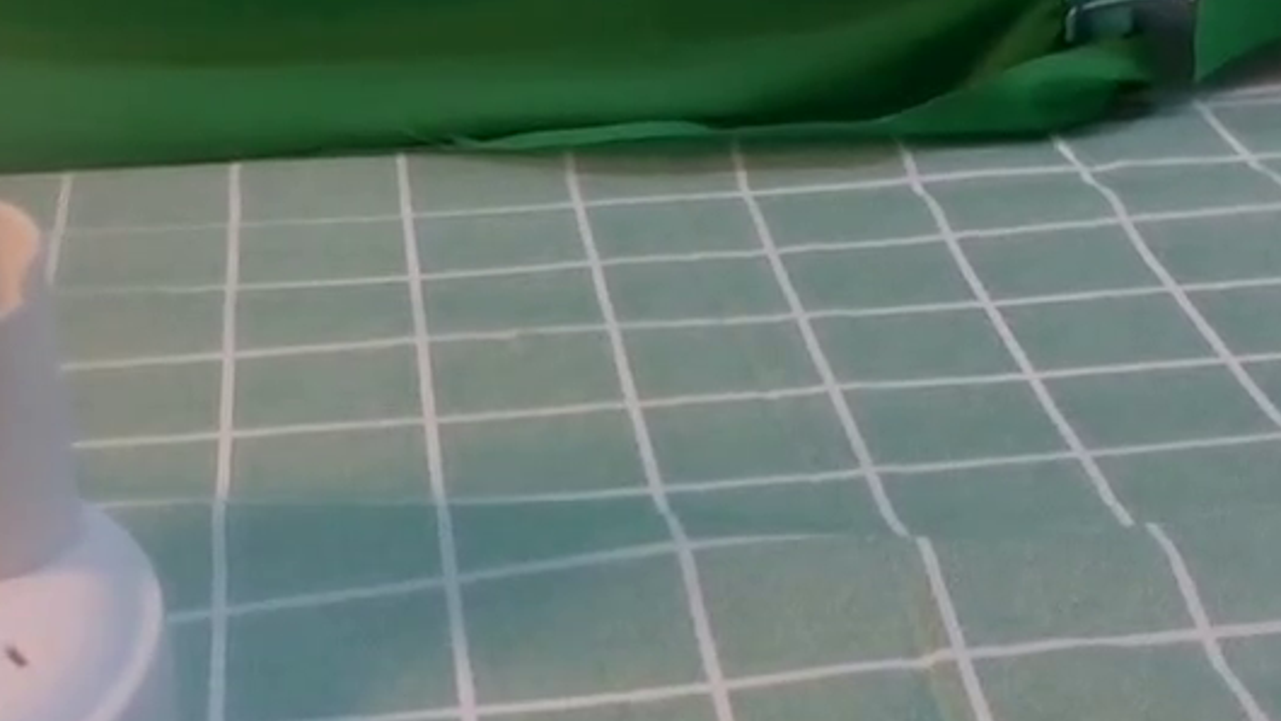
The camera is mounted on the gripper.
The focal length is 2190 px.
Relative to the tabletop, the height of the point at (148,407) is 0.0 cm.
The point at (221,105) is 1.6 cm above the tabletop.
